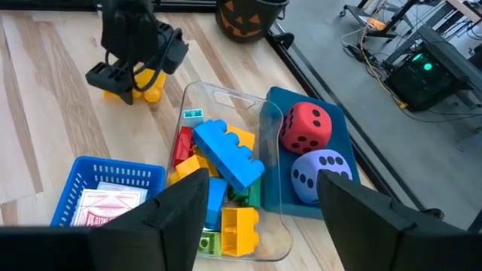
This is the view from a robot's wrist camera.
Would shoving the basket seen at x=94, y=169 rightward bring it closer to the middle of the picture?

yes

Is a rightward sweep from the image centre the one that risks meeting the basket seen at x=94, y=169?

no

